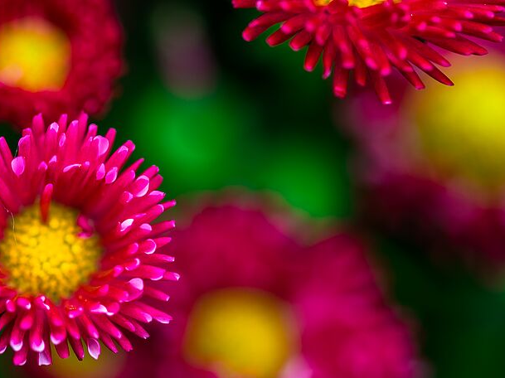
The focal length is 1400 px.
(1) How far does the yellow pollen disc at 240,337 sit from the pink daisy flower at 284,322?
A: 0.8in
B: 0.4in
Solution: B
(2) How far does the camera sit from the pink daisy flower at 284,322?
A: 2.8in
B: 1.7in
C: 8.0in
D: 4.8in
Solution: C
